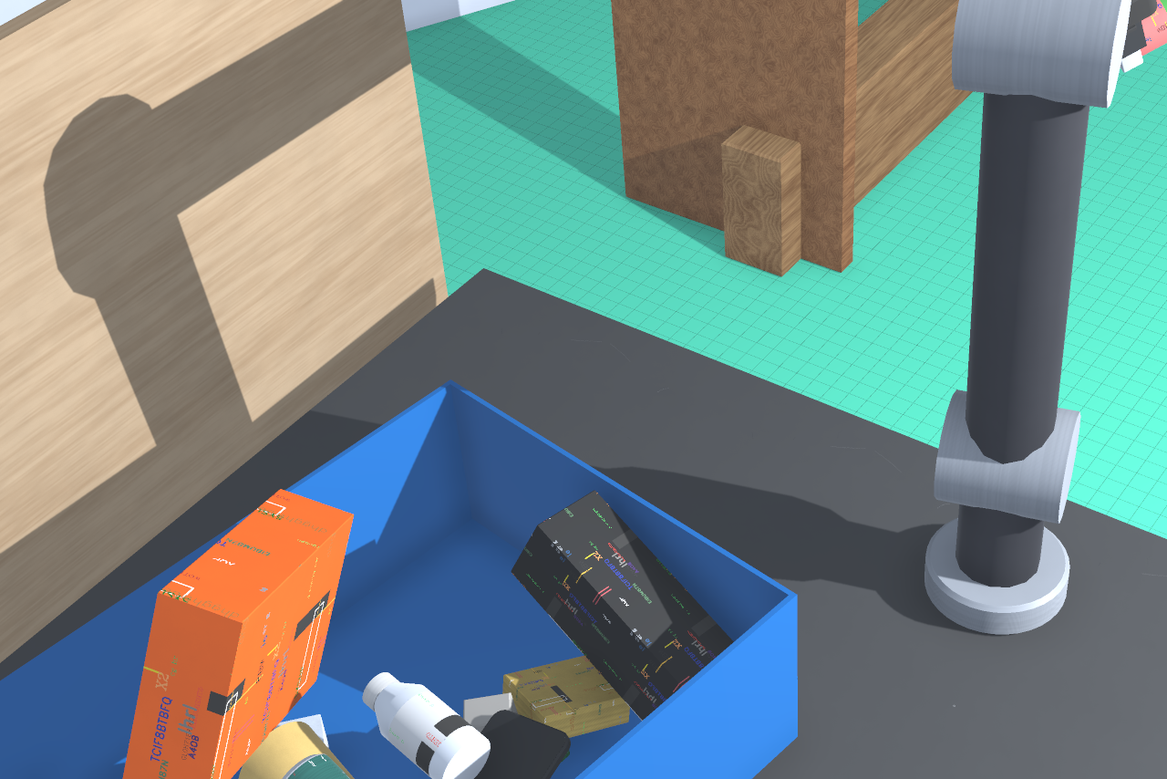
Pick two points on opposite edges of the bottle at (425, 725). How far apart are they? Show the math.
Physical size ≈ 4.9 cm
Edge pixels: (402, 753), (444, 703)
Size in the image = √((444 - 402)² + (753 - 703)²) = 65 px
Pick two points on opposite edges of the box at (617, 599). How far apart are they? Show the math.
Physical size ≈ 9.6 cm
Edge pixels: (571, 640), (660, 562)
Size in the image = √((660 - 571)² + (640 - 562)²) = 118 px
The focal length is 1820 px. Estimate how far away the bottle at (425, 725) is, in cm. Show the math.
Depth = focal length · physical size / size in the image = 1820 · 4.9 / 65 = 137.2 cm
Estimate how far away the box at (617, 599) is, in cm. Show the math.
Depth = focal length · physical size / size in the image = 1820 · 9.6 / 118 = 148.1 cm
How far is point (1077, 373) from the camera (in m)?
2.773
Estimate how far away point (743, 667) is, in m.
1.376
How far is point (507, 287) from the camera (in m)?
2.001
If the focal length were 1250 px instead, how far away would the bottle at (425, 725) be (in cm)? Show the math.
Depth = focal length · physical size / size in the image = 1250 · 4.9 / 65 = 94.2 cm
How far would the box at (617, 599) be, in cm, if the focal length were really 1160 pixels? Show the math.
Depth = focal length · physical size / size in the image = 1160 · 9.6 / 118 = 94.4 cm
